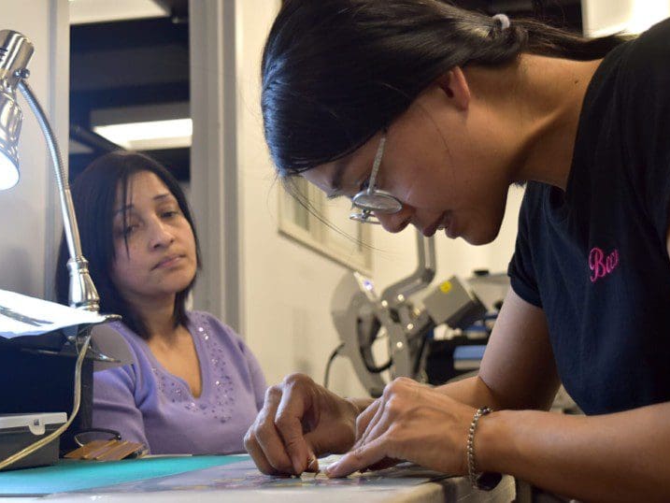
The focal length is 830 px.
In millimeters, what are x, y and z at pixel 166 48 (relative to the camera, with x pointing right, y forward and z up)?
(-919, 4529, 1110)

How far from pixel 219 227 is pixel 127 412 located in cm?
108

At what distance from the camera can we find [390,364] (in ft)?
10.4

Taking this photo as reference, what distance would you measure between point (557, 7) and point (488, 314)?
2.94 metres

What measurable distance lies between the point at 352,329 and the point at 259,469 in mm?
2237

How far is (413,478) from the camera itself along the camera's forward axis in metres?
0.70

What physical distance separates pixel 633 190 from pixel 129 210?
1.17 m

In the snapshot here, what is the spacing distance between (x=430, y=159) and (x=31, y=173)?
891 millimetres

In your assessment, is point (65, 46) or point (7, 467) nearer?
point (7, 467)

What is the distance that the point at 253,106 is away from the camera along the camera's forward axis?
7.62ft

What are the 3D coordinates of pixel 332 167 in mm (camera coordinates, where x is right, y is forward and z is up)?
(-3, 936, 95)

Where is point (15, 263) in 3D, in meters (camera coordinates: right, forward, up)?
(-0.56, 1.46, -0.02)

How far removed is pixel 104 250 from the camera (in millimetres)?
1660

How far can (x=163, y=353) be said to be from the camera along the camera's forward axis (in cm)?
168

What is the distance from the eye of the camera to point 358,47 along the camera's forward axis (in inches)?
34.2

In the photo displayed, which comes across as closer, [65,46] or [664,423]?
[664,423]

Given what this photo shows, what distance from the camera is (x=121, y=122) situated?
5649mm

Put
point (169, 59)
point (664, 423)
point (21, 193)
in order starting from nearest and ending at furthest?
point (664, 423) < point (21, 193) < point (169, 59)

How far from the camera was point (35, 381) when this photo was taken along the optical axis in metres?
1.13

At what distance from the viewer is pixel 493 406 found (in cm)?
114

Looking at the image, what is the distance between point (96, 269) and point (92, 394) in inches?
18.8

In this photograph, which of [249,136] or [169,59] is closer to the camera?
[249,136]

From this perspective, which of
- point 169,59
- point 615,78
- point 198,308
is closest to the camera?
point 615,78
